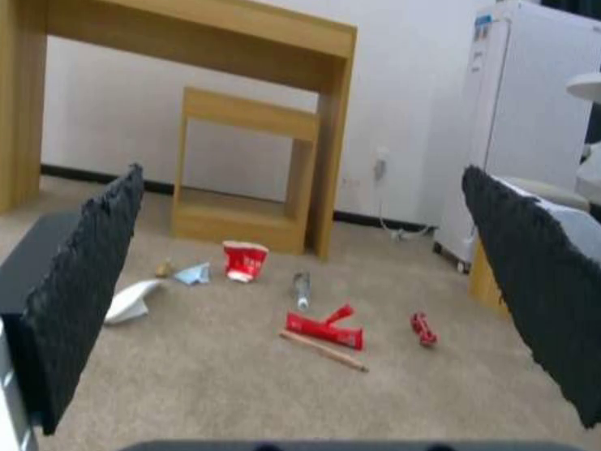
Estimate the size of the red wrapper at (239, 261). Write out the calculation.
Actual span ≈ 12.7 cm
Edges: (226, 260), (262, 264)
Span in pixels = √((262 - 226)² + (264 - 260)²) = 36 px
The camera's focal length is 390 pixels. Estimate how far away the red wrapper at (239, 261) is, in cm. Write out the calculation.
Distance from the camera = focal length × actual span / span in pixels = 390 × 12.7 / 36 = 137.6 cm
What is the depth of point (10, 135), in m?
1.496
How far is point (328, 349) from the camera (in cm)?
105.2
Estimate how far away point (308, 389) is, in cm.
91.6
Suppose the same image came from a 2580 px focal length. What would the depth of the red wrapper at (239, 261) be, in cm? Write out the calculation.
Distance from the camera = focal length × actual span / span in pixels = 2580 × 12.7 / 36 = 910.2 cm
